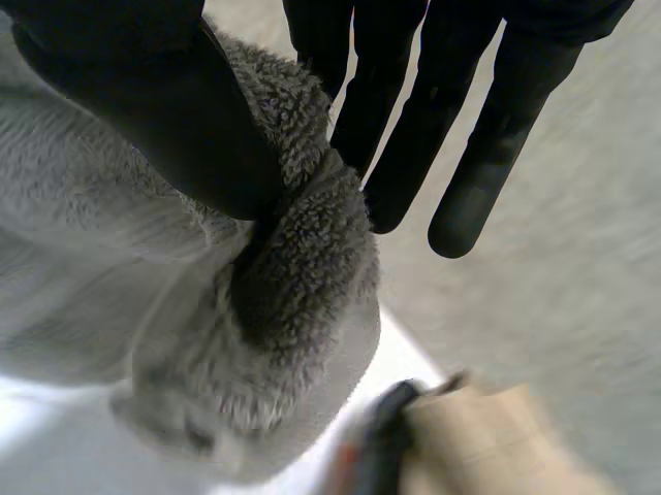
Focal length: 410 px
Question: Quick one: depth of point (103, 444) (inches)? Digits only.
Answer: 9.8

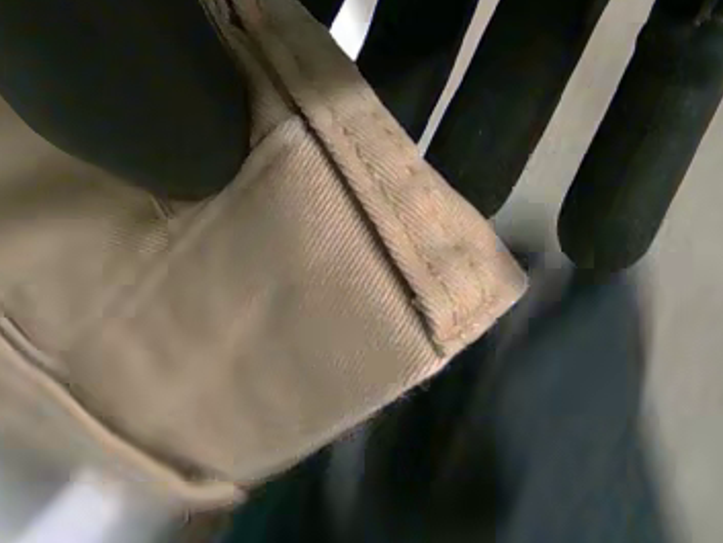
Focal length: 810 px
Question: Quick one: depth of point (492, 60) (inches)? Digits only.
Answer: 5.5

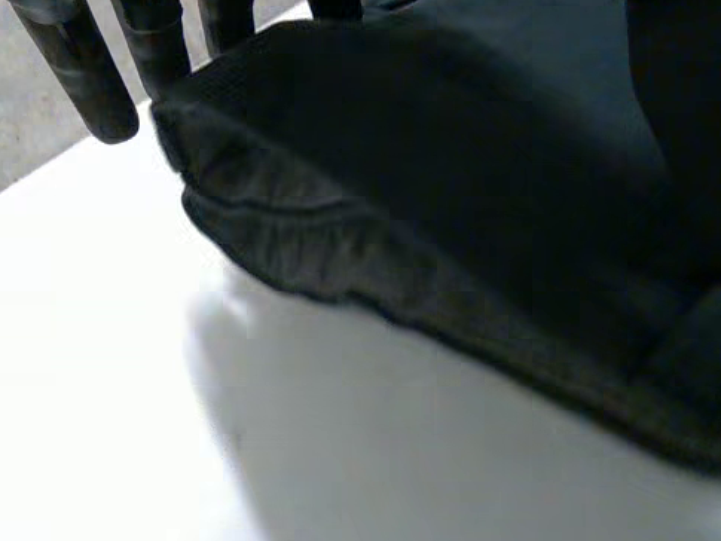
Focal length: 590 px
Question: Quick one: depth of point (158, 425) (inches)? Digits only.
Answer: 7.0

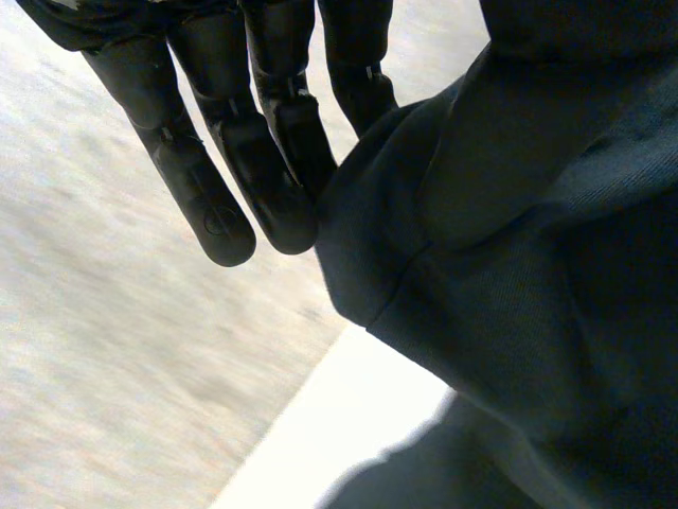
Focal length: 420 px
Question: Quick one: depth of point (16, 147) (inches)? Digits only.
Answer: 20.4

